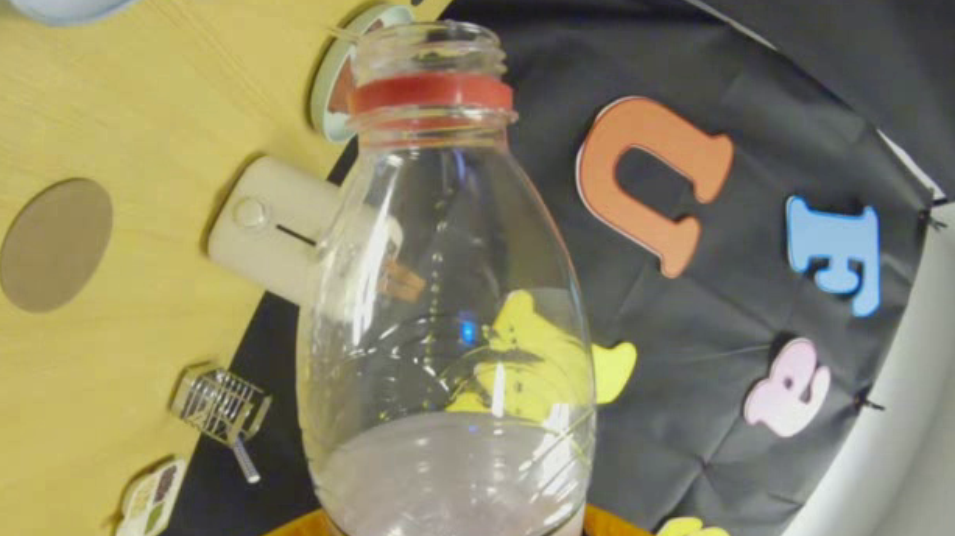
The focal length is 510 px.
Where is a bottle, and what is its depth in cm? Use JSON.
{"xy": [447, 354], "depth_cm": 8.9}
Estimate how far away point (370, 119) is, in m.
0.093
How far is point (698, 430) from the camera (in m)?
0.963
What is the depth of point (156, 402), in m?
0.533
